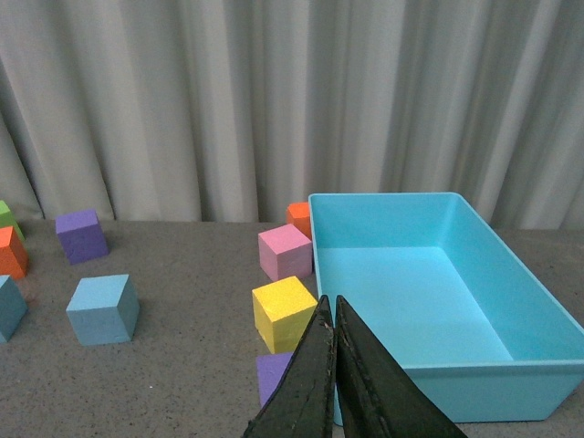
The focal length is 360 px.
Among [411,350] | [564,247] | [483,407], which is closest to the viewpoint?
[483,407]

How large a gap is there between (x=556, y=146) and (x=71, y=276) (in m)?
0.834

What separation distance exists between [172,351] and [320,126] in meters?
0.440

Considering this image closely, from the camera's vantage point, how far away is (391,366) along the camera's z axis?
72 mm

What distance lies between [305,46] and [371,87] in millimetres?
127

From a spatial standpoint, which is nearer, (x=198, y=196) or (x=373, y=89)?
(x=373, y=89)

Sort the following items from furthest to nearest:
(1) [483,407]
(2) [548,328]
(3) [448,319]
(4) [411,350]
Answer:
(3) [448,319] > (4) [411,350] > (2) [548,328] > (1) [483,407]

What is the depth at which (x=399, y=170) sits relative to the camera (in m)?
0.700

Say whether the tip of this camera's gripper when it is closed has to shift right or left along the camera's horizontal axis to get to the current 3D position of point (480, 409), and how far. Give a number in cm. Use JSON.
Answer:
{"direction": "right", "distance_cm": 17.0}

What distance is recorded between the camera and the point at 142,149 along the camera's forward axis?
625 mm

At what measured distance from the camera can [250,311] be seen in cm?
49.5

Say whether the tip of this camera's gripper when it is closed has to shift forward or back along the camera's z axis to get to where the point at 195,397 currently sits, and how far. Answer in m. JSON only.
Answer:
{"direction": "forward", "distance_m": 0.284}

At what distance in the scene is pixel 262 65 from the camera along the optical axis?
0.612 m

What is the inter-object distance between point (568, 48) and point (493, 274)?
15.62 inches

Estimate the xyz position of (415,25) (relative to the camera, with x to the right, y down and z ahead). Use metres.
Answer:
(0.190, -0.307, 0.558)

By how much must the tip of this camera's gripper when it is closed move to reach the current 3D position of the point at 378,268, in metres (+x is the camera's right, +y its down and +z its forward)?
(0.127, 0.049, 0.473)

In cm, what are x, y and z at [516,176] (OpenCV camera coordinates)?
(42.5, -8.9, 68.3)

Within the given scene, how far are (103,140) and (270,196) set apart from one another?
32.1 cm

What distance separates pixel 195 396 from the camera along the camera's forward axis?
0.386 metres

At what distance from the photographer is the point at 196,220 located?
2.351 ft

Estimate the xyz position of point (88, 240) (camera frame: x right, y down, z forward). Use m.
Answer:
(-0.327, 0.027, 0.577)

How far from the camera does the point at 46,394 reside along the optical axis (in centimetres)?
38.8

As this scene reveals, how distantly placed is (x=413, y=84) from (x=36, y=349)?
67.6cm

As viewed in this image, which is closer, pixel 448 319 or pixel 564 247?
pixel 448 319

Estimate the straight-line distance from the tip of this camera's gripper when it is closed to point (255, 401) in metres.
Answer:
0.329

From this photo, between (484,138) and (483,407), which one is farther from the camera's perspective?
(484,138)

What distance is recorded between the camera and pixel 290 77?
600mm
